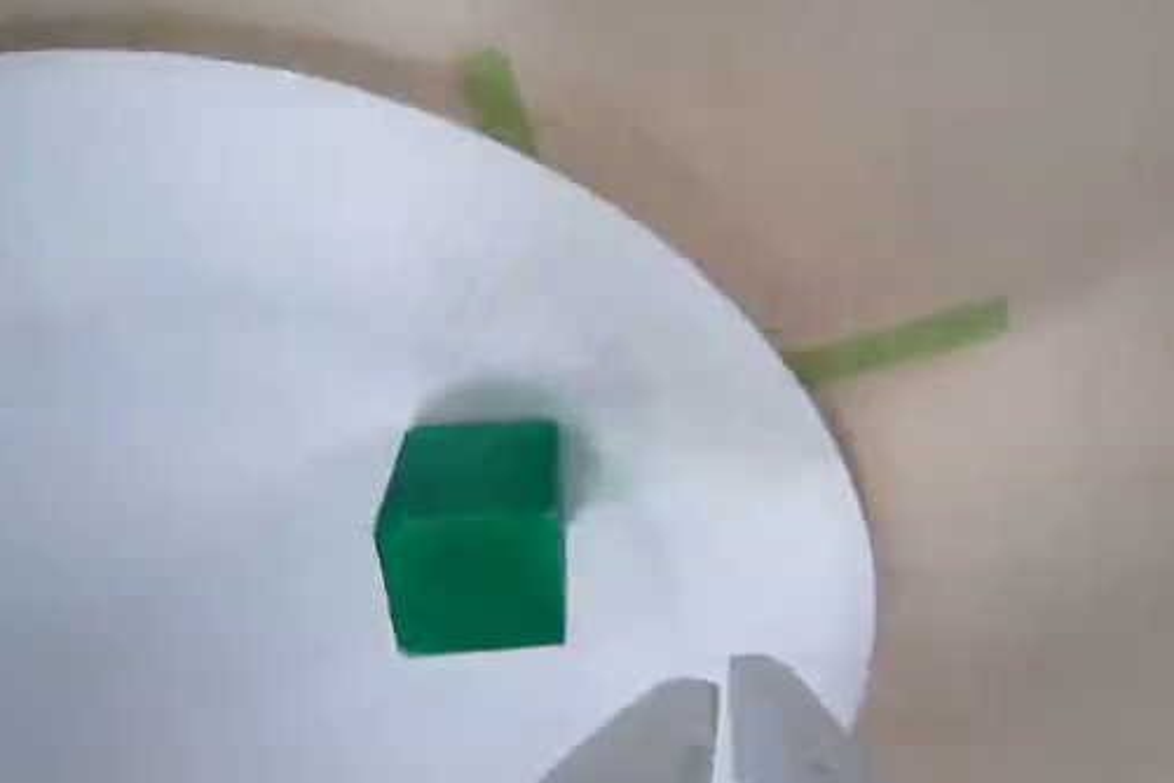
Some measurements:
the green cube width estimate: 20 mm
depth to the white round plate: 91 mm
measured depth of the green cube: 87 mm
